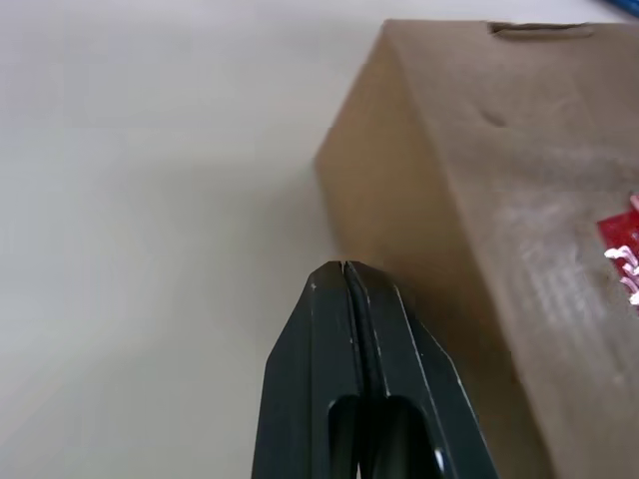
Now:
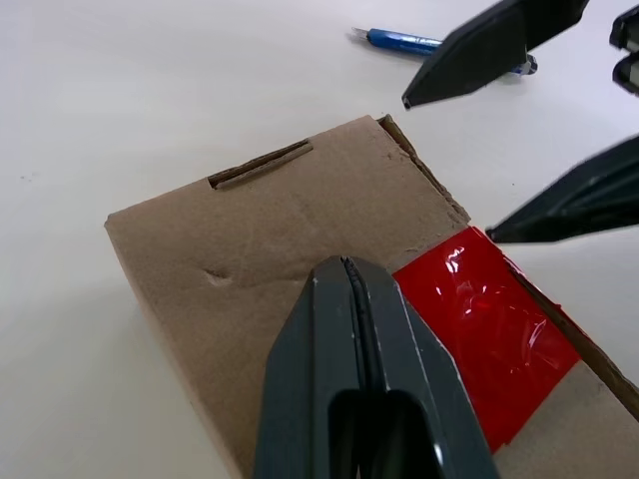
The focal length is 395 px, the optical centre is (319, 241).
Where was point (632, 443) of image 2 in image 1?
out of view
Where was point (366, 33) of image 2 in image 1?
out of view
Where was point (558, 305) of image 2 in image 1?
out of view
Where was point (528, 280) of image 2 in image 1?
out of view
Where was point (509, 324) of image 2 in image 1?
out of view
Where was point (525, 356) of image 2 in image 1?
out of view
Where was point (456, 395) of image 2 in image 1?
on the gripper
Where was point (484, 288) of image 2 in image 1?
out of view
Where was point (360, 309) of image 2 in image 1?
on the gripper
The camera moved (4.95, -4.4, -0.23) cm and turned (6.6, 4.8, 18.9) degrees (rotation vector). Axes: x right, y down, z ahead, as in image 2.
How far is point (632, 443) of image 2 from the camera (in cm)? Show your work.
Same point in image 1: out of view, so can't triangulate
Depth by eye ≈ 9.8 cm
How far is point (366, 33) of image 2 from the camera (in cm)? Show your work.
Same point in image 1: out of view, so can't triangulate
Depth by eye ≈ 21.6 cm
